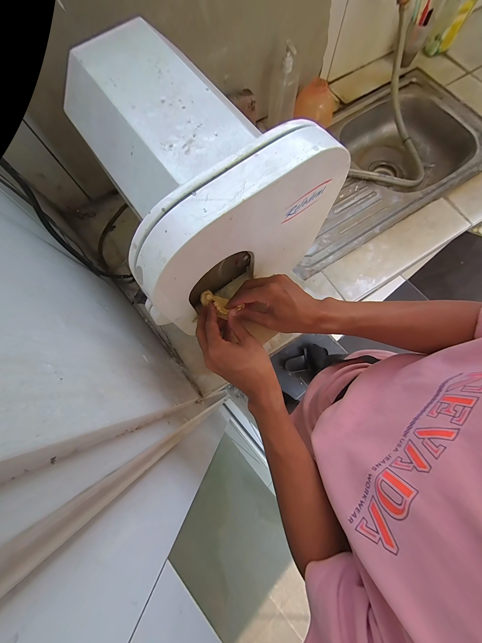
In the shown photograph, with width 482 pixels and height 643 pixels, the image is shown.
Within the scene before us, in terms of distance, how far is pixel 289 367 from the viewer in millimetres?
1316

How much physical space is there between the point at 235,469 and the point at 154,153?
1466mm

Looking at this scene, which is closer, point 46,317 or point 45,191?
point 46,317

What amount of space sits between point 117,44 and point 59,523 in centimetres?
50.8

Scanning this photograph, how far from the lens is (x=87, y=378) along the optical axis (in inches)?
7.39

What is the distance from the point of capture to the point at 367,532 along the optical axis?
0.680 ft

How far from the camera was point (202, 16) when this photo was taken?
46.6cm

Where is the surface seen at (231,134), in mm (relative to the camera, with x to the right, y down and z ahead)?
(-11, -213, 272)

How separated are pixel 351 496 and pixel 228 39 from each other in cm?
83.7

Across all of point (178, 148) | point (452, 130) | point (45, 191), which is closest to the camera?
point (178, 148)

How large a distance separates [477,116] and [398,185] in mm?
333

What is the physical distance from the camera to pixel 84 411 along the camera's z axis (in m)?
0.16

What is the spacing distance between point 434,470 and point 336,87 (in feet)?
3.38

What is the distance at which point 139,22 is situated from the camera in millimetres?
319

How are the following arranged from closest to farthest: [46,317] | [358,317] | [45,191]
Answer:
1. [46,317]
2. [358,317]
3. [45,191]

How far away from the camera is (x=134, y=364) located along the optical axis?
304 millimetres

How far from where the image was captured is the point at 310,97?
653mm

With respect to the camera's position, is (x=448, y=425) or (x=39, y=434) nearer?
(x=39, y=434)

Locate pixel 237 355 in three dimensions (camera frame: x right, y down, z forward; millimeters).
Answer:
(-4, 45, 316)

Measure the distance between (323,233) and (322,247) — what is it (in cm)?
4.1

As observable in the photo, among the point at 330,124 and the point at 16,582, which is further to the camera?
the point at 330,124

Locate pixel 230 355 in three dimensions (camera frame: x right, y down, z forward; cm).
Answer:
(-1.3, 4.4, 31.4)

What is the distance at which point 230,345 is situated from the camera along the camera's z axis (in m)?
0.32
